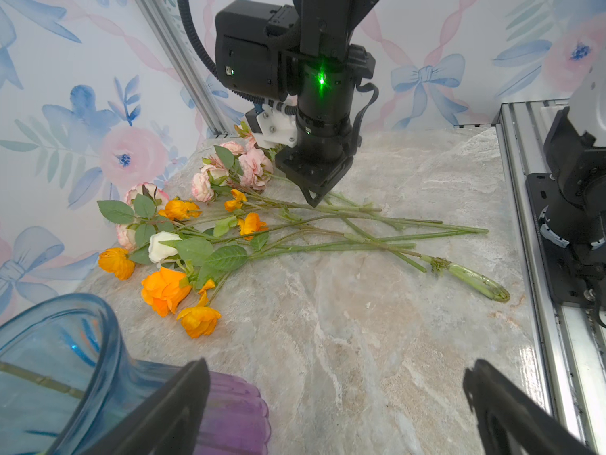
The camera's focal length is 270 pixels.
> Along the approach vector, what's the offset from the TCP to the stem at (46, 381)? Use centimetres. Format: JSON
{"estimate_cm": 5}
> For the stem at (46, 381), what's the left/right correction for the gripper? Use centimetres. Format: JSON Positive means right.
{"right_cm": -17}
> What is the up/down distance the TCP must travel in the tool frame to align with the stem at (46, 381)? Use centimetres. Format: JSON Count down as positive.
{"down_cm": 7}
